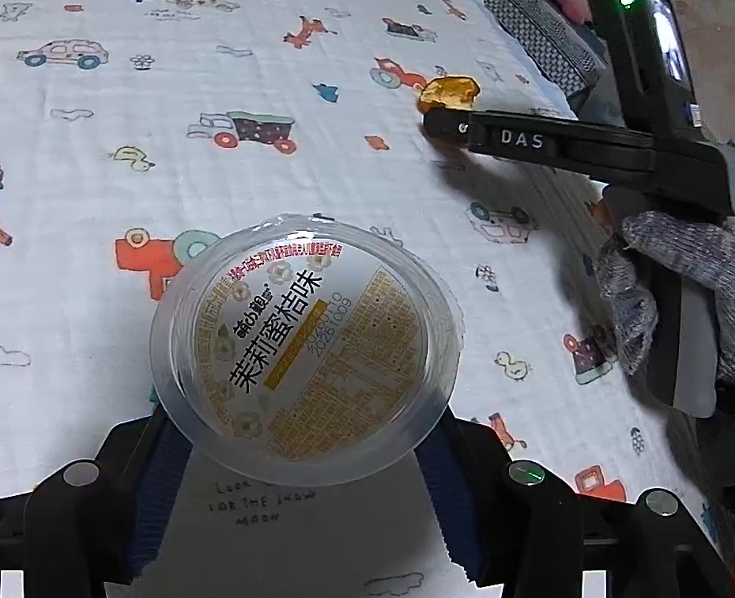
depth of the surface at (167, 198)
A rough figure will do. 19 cm
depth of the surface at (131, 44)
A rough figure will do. 23 cm
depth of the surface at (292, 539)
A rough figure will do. 15 cm
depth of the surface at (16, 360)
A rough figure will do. 13 cm
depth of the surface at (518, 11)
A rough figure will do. 104 cm
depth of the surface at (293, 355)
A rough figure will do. 10 cm
